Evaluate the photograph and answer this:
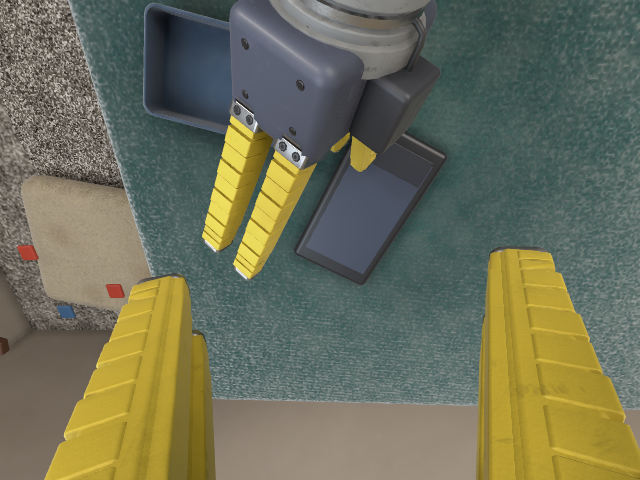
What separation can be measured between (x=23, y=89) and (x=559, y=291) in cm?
146.7

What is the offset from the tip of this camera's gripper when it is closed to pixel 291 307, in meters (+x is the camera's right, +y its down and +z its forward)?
(-0.044, 0.060, 0.282)

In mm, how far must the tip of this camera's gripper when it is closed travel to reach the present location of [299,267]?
259

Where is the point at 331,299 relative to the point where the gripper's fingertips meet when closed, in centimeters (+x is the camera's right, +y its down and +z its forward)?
(0.8, 4.8, 27.2)

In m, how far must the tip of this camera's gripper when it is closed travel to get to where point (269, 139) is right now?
0.097

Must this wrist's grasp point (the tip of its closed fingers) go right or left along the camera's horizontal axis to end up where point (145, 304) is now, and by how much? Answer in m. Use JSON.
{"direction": "left", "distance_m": 0.069}

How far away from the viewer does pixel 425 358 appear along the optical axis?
44.4 cm

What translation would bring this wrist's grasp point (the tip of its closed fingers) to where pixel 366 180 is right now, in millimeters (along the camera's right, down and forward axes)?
(41, -89, 193)

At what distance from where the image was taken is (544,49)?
0.955 feet

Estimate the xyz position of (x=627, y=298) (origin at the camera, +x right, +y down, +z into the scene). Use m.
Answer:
(0.360, 0.069, 0.384)

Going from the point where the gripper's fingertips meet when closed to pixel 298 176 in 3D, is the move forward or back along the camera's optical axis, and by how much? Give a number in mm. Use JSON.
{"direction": "forward", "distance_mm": 21}

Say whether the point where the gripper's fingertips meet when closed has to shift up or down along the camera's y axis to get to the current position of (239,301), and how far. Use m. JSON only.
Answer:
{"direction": "down", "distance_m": 0.053}

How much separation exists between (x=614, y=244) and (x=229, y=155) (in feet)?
1.365

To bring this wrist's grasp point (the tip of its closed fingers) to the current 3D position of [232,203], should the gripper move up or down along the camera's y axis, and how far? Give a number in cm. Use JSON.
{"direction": "up", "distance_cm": 5.0}

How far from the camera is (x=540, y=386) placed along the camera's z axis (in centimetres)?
6.8

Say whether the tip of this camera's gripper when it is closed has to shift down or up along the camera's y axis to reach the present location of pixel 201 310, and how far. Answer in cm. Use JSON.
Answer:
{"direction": "down", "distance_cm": 6.7}

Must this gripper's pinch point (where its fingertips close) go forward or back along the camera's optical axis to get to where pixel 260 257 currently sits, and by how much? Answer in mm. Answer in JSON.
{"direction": "forward", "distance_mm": 63}

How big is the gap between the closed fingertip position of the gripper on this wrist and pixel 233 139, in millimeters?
99

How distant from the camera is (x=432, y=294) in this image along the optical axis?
402 millimetres

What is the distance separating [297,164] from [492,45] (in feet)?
0.835
